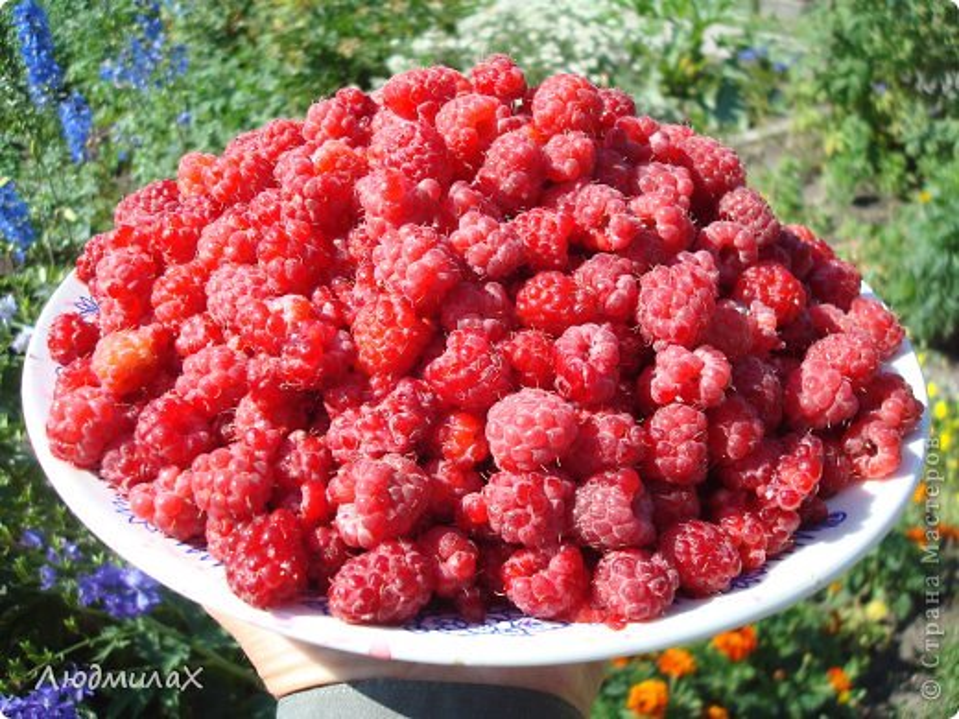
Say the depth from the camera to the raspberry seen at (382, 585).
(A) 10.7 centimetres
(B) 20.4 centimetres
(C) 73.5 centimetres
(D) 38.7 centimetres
(D)

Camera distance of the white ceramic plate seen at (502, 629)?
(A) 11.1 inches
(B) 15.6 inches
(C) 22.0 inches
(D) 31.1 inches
(B)

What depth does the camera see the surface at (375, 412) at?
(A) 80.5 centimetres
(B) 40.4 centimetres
(B)

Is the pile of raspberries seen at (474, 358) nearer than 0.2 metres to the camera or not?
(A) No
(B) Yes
(A)

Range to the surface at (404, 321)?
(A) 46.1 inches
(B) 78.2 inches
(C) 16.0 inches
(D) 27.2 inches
(C)

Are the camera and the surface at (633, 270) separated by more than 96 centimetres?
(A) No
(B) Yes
(A)

